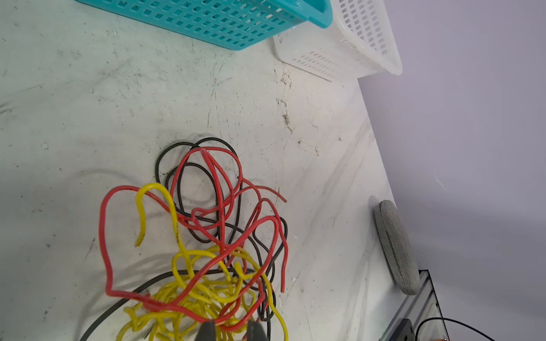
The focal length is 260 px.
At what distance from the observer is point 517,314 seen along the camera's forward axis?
59.9 cm

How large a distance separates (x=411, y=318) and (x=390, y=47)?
1.533ft

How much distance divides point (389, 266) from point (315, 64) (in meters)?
0.362

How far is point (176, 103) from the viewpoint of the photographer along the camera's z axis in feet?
0.780

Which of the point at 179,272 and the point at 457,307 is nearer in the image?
the point at 179,272

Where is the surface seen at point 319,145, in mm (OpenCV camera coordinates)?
(69, -35, 430)

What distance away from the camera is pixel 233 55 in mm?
324

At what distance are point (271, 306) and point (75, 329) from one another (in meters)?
0.157

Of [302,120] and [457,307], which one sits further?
[457,307]

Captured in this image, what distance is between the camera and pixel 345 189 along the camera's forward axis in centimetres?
45.7

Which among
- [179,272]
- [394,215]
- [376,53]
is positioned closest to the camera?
[179,272]

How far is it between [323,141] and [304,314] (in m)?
0.252

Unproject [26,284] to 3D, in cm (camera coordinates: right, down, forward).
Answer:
(-13.6, 5.9, 12.2)

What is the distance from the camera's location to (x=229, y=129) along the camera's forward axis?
0.282 m

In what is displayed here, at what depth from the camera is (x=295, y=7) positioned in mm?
228

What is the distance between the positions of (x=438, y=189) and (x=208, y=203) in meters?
0.599

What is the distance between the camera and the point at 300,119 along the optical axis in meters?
0.407

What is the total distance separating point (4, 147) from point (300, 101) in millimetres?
359

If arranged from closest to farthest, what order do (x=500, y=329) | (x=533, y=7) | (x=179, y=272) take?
1. (x=179, y=272)
2. (x=533, y=7)
3. (x=500, y=329)

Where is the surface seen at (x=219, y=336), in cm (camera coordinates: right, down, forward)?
(-3.6, 10.4, 16.6)

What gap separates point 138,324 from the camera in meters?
0.156

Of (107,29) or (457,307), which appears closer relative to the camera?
(107,29)

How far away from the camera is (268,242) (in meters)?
0.280
